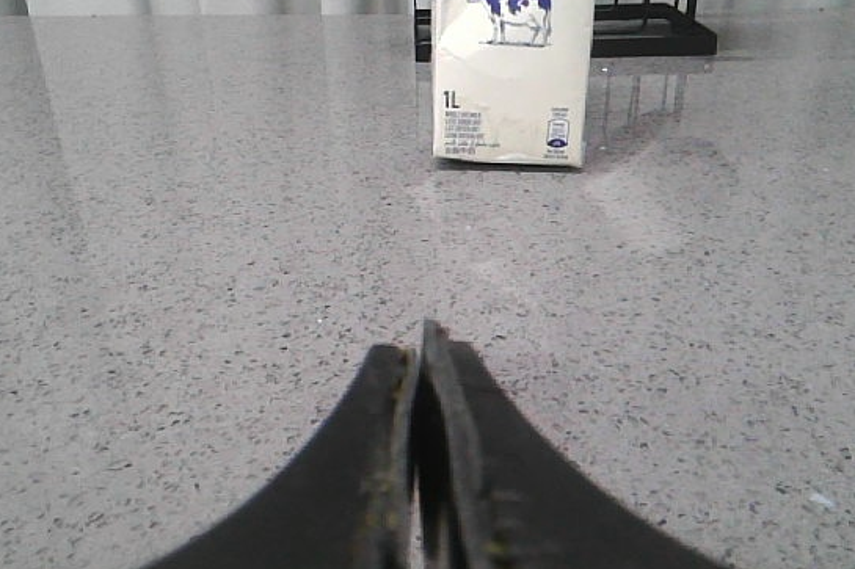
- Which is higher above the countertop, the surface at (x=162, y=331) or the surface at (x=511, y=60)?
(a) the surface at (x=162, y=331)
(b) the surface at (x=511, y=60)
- (b)
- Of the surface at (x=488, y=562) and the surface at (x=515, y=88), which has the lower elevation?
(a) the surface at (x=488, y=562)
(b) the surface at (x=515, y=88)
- (b)
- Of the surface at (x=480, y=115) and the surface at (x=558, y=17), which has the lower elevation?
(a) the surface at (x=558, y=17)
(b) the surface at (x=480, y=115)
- (b)
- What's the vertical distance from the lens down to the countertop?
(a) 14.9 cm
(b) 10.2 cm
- (a)
